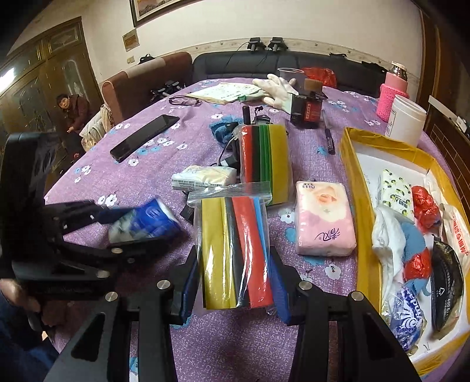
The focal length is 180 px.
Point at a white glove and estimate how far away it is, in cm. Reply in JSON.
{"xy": [276, 85], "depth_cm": 36.0}
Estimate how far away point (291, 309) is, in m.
0.065
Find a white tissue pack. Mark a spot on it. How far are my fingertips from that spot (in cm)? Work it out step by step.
Where the fingertips would meet: pixel (233, 252), depth ~ 12.9 cm
White tissue pack: pixel (203, 178), depth ~ 18.3 cm
Forward = object depth - fingertip depth = 18.3 - 12.9 = 5.4 cm
Right of the fingertips ~ -3.1 cm
Down from the fingertips ~ -6.2 cm
Distance = sqrt(forward**2 + right**2 + down**2) = sqrt(5.4**2 + (-3.1)**2 + (-6.2)**2) = 8.8 cm
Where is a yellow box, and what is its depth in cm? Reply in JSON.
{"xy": [352, 164], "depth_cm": 17.6}
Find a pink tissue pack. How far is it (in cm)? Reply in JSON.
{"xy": [323, 217], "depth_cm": 14.6}
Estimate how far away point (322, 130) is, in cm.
28.0
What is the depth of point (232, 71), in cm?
122.2
